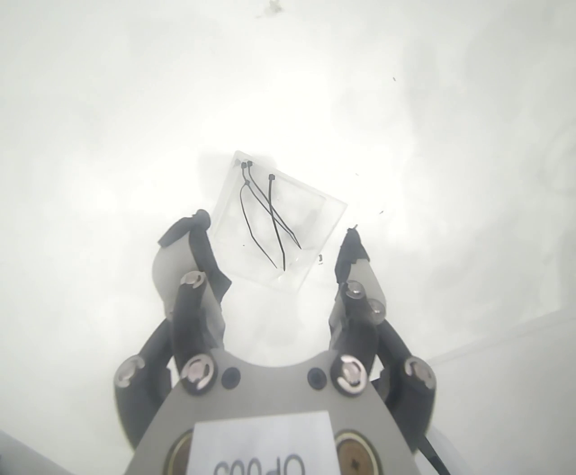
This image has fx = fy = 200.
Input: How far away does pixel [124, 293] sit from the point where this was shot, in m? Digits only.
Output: 0.215
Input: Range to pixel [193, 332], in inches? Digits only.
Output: 2.9
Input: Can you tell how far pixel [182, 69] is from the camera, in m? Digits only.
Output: 0.157
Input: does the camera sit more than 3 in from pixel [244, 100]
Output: yes
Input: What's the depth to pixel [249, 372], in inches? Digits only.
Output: 2.4
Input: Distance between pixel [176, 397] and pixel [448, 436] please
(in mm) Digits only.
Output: 543
